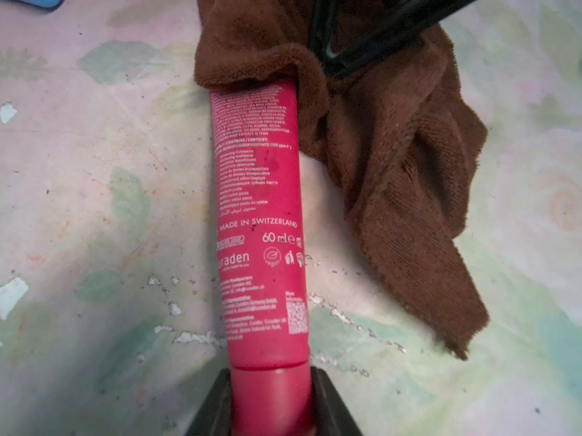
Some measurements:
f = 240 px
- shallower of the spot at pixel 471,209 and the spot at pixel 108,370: spot at pixel 108,370
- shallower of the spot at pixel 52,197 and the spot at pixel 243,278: spot at pixel 243,278
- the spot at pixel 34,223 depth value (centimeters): 10
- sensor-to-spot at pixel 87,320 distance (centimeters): 10
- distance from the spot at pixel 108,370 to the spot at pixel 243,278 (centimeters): 7
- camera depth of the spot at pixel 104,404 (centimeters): 9
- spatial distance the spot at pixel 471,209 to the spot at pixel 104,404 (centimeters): 18
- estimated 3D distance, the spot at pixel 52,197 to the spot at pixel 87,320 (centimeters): 6
